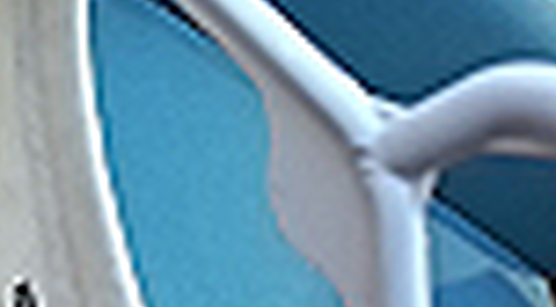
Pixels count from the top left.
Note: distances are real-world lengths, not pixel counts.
* **point [208, 91] distance from point [413, 54]:** 29.5 centimetres
* **point [530, 244] camera distance:** 110.9 centimetres
* **nearest pick (point [413, 54], point [552, 237]):** point [413, 54]
* **estimated depth of point [398, 62]:** 93.6 centimetres
